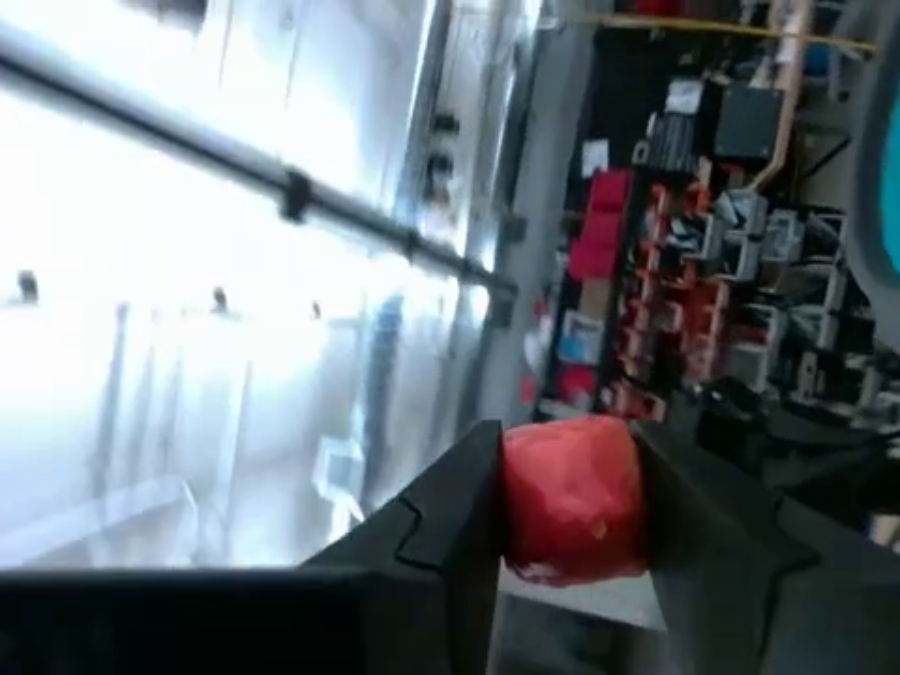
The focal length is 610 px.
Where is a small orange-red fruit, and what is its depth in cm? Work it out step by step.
Pixel: (572, 501)
Endpoints: (568, 420), (579, 584)
Apparent span = √((579 − 568)² + (584 − 420)²) = 164 px
Actual span ≈ 2.4 cm
Depth = focal length × actual span ÷ apparent span = 610 × 2.4 ÷ 164 = 8.9 cm
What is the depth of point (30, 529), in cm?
228.7
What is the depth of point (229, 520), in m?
3.136
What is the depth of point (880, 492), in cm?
54.5
